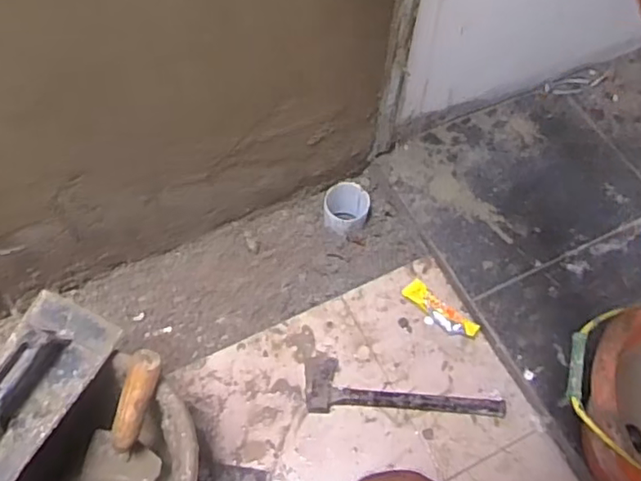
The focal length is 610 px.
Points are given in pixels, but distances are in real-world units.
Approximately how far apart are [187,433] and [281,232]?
454 millimetres

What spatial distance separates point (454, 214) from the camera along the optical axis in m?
0.974

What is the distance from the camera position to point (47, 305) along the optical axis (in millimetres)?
684

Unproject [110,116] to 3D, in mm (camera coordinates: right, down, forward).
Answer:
(-246, -145, 712)

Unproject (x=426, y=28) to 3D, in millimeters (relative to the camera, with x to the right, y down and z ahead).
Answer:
(147, -294, 841)

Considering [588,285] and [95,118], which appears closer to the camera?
[95,118]

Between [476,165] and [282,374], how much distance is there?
47.6 centimetres

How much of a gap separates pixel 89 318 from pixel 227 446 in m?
0.266

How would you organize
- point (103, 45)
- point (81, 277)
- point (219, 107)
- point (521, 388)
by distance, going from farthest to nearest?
point (81, 277) > point (521, 388) > point (219, 107) > point (103, 45)

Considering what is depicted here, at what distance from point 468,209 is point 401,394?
1.079 ft

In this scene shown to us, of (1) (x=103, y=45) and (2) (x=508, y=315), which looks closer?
(1) (x=103, y=45)

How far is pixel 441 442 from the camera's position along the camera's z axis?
830 mm

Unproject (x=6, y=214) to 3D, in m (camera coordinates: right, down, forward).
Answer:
(-0.391, -0.032, 0.757)

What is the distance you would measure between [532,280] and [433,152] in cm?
27.0

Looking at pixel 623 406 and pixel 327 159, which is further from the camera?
pixel 327 159

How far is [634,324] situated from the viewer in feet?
2.273

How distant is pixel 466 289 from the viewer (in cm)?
91.5

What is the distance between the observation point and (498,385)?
86.9 centimetres

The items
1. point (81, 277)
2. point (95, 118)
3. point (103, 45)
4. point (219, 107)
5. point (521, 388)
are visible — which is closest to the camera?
point (103, 45)

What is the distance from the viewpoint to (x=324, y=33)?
0.749 metres

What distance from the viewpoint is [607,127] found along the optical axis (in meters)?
1.084

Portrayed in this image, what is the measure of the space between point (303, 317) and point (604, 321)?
409 mm

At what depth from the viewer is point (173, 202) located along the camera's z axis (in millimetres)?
885
